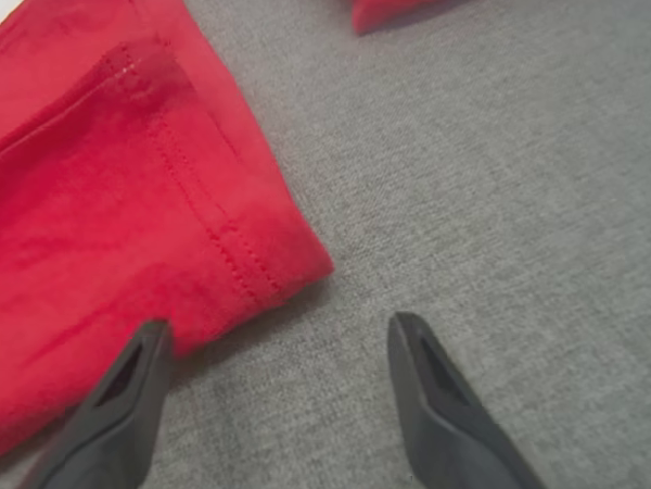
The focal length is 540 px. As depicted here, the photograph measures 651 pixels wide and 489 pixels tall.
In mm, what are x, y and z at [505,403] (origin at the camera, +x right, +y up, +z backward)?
(33, -30, -102)

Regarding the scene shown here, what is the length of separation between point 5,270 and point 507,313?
0.417 feet

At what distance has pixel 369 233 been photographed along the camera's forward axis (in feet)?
0.427

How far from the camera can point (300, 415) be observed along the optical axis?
0.108 m

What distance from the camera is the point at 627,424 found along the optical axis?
97 mm

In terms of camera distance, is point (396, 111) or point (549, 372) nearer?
point (549, 372)

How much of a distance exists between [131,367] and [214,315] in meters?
0.031

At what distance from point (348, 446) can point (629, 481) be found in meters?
0.048

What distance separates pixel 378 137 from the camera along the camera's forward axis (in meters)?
0.149

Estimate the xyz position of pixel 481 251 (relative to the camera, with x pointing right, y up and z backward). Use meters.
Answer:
(0.034, -0.002, -0.121)

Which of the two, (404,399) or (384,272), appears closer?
(404,399)

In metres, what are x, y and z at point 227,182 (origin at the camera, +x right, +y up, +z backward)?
(-0.025, 0.015, -0.134)

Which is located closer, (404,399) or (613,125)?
(404,399)

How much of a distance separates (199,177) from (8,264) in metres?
0.059

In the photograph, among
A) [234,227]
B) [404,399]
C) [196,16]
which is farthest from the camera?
[196,16]

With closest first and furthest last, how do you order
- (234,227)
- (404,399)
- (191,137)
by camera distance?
(404,399), (234,227), (191,137)

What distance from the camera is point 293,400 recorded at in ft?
0.360

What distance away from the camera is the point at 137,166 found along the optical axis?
14.4 cm

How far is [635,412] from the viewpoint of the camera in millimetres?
97

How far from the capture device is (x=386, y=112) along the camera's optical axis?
0.154 metres

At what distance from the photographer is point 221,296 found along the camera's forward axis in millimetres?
118

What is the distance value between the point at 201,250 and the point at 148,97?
0.056 meters
